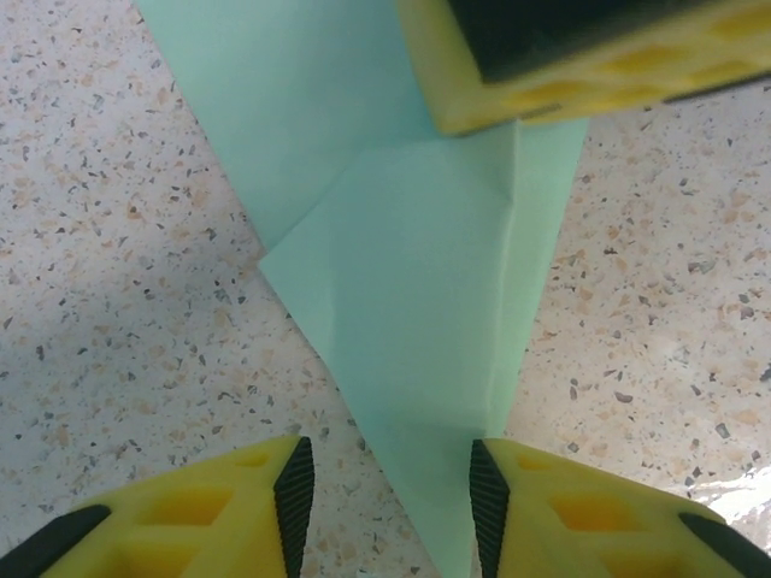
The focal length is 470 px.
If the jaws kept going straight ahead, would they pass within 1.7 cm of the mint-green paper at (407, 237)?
No.
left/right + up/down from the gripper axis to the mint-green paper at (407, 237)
Right: 0.1 in, then up: 1.1 in.
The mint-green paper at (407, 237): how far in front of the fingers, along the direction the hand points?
1.9 in.
